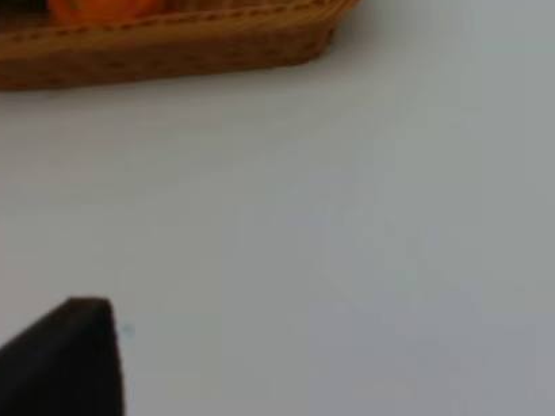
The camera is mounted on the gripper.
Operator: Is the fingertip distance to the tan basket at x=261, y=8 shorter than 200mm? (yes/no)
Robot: No.
